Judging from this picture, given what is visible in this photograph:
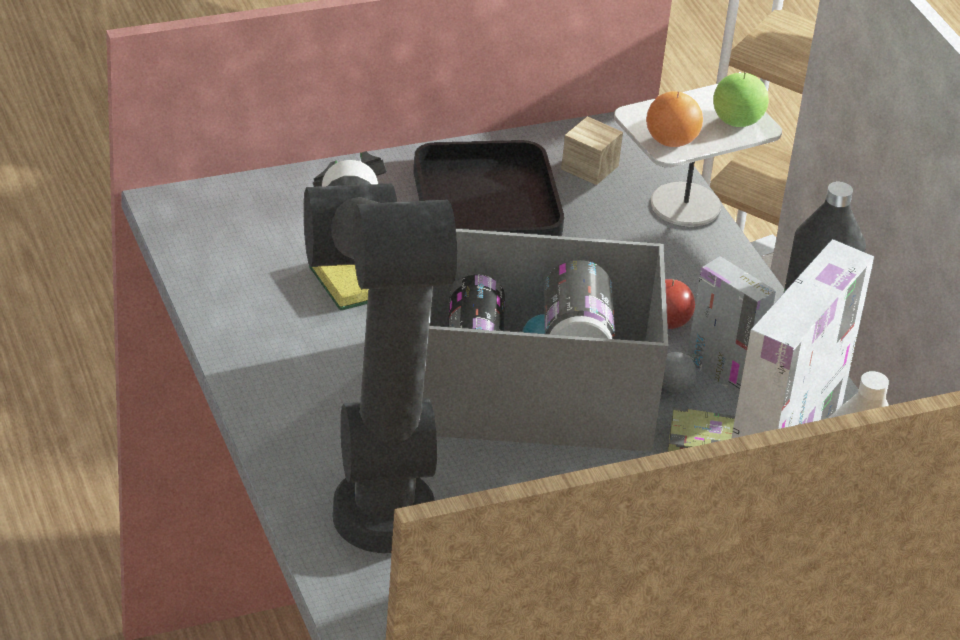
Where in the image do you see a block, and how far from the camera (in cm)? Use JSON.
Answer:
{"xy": [591, 150], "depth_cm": 349.3}

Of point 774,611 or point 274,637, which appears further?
point 274,637

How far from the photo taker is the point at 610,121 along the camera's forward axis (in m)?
3.645

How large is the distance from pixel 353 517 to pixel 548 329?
0.341 metres

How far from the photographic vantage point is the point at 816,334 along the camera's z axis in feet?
9.300

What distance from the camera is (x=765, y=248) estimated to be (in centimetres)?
471.7

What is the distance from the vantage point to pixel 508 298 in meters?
3.199

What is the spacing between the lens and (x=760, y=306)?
3.103 m

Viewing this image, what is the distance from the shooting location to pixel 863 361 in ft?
12.379

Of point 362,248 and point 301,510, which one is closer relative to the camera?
point 362,248

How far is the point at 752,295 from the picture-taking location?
3101 mm

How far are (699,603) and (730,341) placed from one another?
60.1 centimetres

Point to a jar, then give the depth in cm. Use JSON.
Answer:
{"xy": [579, 301], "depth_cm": 304.6}

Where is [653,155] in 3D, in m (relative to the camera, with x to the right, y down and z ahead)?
(0.230, -0.218, 3.338)

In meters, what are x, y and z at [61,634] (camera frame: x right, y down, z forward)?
(-0.664, 0.499, 3.987)

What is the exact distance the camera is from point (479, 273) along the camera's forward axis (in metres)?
3.175

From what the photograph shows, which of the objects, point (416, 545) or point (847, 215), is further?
point (847, 215)

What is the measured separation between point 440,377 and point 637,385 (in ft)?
0.780

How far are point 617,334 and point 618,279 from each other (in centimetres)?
9.0
